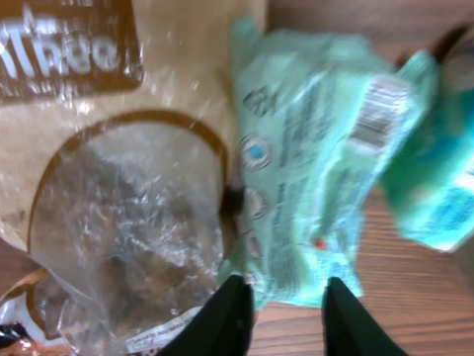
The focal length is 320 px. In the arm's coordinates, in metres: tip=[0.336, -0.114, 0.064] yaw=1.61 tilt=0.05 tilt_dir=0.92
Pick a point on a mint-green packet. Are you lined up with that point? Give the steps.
Mint-green packet: at (332, 108)
Where the gripper would land: (278, 238)
Error right in the image ≈ 0.017 m
Error up in the image ≈ 0.046 m
Image right, in the arm's axes = (cos(yaw), sin(yaw)) = (cos(1.61), sin(1.61)) = (-0.039, 0.999)
Image up, in the arm's axes = (-sin(yaw), cos(yaw)) = (-0.999, -0.039)
Move = error right × image right + error up × image up = 0.017 × (-0.039, 0.999) + 0.046 × (-0.999, -0.039) = (-0.047, 0.015) m
Target = tip + move = (0.336, -0.114) + (-0.047, 0.015) = (0.289, -0.099) m
Length of the move = √((-0.047)² + 0.015²) = 0.049 m
Lined up (within 0.02 m)? 0.049 ≥ 0.02, so no
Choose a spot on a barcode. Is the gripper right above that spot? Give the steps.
Barcode: at (384, 105)
Where the gripper would land: (278, 238)
Error right in the image ≈ 0.034 m
Error up in the image ≈ 0.048 m
Image right, in the arm's axes = (cos(yaw), sin(yaw)) = (cos(1.61), sin(1.61)) = (-0.039, 0.999)
Image up, in the arm's axes = (-sin(yaw), cos(yaw)) = (-0.999, -0.039)
Move = error right × image right + error up × image up = 0.034 × (-0.039, 0.999) + 0.048 × (-0.999, -0.039) = (-0.049, 0.032) m
Target = tip + move = (0.336, -0.114) + (-0.049, 0.032) = (0.287, -0.082) m
Length of the move = √((-0.049)² + 0.032²) = 0.059 m
Lined up (within 0.02 m)? 0.059 ≥ 0.02, so no
